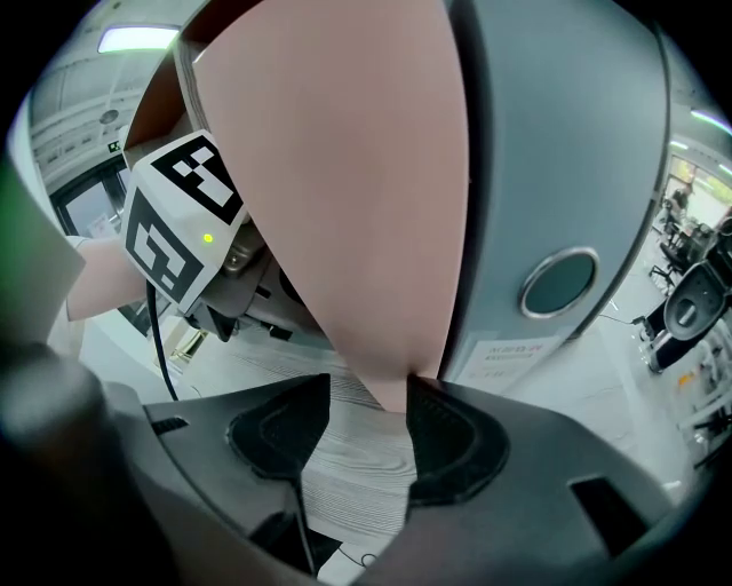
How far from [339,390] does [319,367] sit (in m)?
0.060

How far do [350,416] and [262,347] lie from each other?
260 mm

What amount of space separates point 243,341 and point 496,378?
1.653 feet

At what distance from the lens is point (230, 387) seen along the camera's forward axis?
0.933 ft

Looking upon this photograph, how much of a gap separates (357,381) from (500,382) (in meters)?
0.218

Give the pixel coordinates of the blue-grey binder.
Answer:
(561,172)

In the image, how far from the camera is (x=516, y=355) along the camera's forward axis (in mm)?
68

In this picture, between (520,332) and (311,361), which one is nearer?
(520,332)

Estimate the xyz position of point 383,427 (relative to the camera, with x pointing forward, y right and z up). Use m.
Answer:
(0.203, 0.021, -0.192)

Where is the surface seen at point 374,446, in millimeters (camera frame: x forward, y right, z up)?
(186, 8, -212)

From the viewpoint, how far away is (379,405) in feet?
0.745

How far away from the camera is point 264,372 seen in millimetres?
302

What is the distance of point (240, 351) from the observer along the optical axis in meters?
0.354

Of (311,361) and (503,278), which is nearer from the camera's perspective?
(503,278)

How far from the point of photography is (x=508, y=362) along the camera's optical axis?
0.073 m

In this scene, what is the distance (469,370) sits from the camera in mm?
85

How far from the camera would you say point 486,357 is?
0.240 feet
